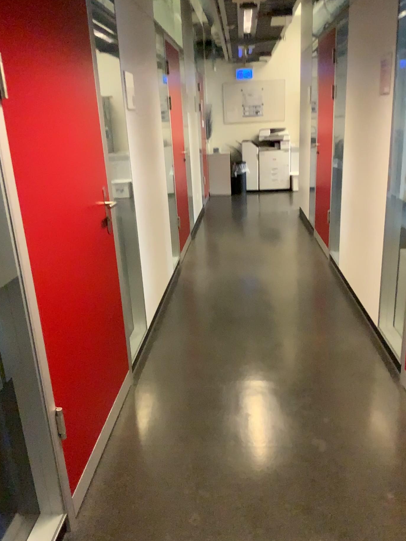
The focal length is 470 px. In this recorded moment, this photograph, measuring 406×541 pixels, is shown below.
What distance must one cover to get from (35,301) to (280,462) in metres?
1.25

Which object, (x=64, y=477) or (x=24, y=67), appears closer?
(x=24, y=67)

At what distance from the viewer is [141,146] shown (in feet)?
10.4

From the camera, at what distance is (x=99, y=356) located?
217 cm

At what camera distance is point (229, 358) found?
290cm

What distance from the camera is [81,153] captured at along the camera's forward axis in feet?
6.48

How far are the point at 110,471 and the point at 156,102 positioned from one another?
2.86 m

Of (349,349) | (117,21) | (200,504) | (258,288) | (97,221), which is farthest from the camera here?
(258,288)

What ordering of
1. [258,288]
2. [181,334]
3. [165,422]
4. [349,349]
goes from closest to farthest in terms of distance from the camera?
[165,422] < [349,349] < [181,334] < [258,288]

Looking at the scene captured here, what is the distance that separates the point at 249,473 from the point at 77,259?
44.9 inches

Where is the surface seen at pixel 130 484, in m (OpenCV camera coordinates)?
(-0.30, 0.88, 1.94)

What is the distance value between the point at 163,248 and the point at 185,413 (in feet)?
6.05

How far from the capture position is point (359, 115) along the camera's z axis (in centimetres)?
331

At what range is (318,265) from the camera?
4.40m

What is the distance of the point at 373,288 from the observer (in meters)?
2.98

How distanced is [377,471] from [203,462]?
28.5 inches

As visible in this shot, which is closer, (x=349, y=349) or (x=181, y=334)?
(x=349, y=349)

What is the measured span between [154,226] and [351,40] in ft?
6.57

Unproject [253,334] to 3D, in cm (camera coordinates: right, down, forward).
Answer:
(35, 43, 319)

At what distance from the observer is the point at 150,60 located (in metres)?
3.53

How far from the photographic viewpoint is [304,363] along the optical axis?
279 centimetres

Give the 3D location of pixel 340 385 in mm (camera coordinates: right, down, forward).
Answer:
(742, 620, 2545)

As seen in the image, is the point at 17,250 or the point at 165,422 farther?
the point at 165,422
